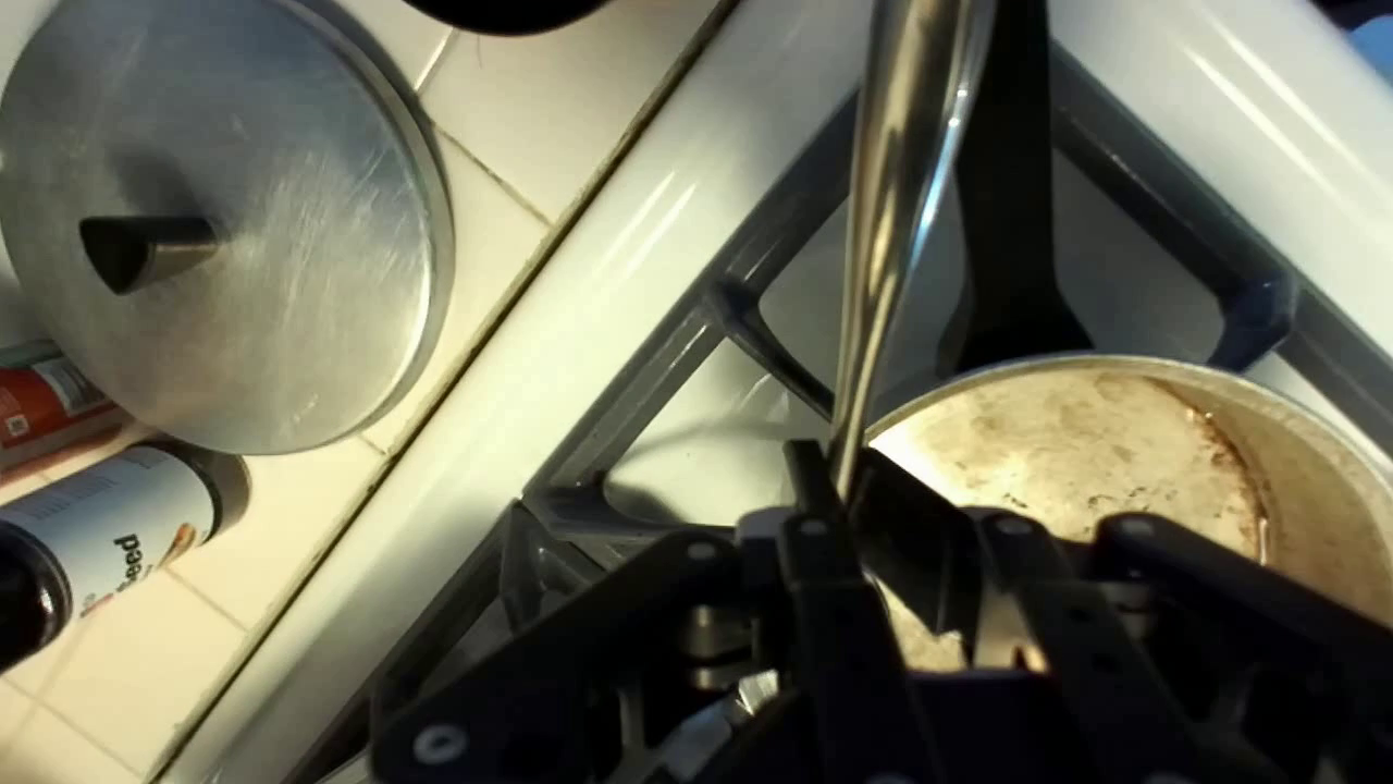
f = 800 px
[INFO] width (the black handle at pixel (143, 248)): 2cm
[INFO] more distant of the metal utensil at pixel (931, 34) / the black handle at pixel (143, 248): The black handle
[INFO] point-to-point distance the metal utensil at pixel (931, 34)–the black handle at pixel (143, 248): 23cm
